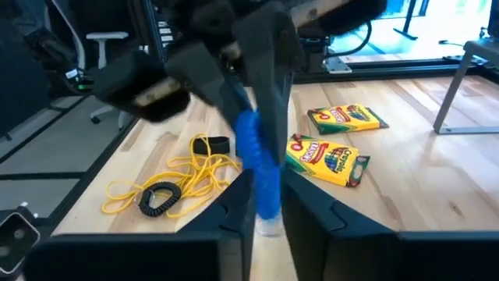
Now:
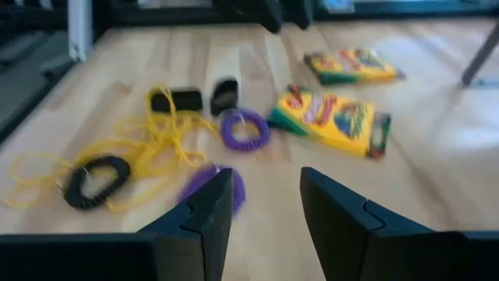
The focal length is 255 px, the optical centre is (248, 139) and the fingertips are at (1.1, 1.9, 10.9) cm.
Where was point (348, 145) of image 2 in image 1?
[334, 177]
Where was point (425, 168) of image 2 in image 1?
[390, 196]
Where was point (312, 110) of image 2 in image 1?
[309, 152]
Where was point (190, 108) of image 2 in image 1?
[221, 152]
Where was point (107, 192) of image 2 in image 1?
[168, 206]
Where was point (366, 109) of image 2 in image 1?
[350, 151]
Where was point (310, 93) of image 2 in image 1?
[309, 139]
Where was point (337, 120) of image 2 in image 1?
[327, 159]
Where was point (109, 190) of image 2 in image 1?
[169, 205]
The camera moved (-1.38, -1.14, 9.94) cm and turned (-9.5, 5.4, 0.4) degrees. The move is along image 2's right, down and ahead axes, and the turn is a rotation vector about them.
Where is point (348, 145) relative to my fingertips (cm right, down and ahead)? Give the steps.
Match in image 1: (334, 177)
Lens distortion: small
Corrected for the turn = (334, 177) rotated by (9.5, -5.4, -0.4) degrees = (307, 133)
Disparity in x = 307 − 348 = -41 px
Pixels from centre = 307 − 248 = 59 px
Depth = (focal length × move right − pixels from centre × move ahead) ÷ disparity = (255 × (-1.38) − 59 × 9.94) ÷ (-41) = (-351.9 − 586.46) ÷ (-41) = -938.36 ÷ (-41) = 22.9 cm
Right of the camera = (x − centre x) × depth ÷ focal length = (348 − 248) × 22.9 ÷ 255 = 9.0 cm
Down from the camera = (y − centre y) × depth ÷ focal length = (145 − 139) × 22.9 ÷ 255 = 0.5 cm
From the fingertips = (right, down, depth) − fingertips = (9.0, 0.5, 22.9) − (1.1, 1.9, 10.9) = (7.9, -1.4, 12.0) cm
Between the fingers? no
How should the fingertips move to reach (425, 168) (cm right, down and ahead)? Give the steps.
Match in image 1: (390, 196)
Lens distortion: small
Corrected for the turn = (390, 196) rotated by (9.5, -5.4, -0.4) degrees = (358, 150)
Disparity in x = 358 − 425 = -67 px
Pixels from centre = 358 − 248 = 110 px
Depth = (focal length × move right − pixels from centre × move ahead) ÷ disparity = (255 × (-1.38) − 110 × 9.94) ÷ (-67) = (-351.9 − 1093.4) ÷ (-67) = -1445.3 ÷ (-67) = 21.6 cm
Right of the camera ≈ 15.3 cm
Down from the camera ≈ 2.5 cm
From the fingertips = (right, down, depth) − fingertips = (15.3, 2.5, 21.6) − (1.1, 1.9, 10.9) = (14.2, 0.6, 10.7) cm
Between the fingers? no
